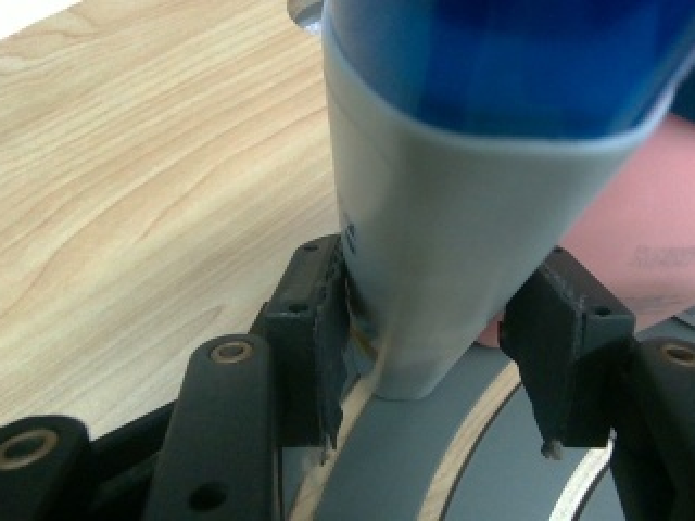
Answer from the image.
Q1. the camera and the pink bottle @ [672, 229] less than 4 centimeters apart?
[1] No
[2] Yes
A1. [1] No

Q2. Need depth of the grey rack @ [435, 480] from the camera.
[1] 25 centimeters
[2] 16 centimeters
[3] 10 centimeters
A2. [2] 16 centimeters

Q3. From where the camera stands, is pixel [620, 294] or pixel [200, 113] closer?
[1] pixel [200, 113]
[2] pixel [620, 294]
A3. [2] pixel [620, 294]

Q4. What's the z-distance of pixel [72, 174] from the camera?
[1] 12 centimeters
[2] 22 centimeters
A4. [2] 22 centimeters

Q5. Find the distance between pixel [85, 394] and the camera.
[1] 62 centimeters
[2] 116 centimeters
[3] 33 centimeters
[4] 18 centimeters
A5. [4] 18 centimeters

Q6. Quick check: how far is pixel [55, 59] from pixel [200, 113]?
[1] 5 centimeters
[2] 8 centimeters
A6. [2] 8 centimeters

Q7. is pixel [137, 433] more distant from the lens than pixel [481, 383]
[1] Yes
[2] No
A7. [2] No

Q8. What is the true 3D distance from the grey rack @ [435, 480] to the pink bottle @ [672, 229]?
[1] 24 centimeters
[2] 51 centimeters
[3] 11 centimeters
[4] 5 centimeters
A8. [3] 11 centimeters

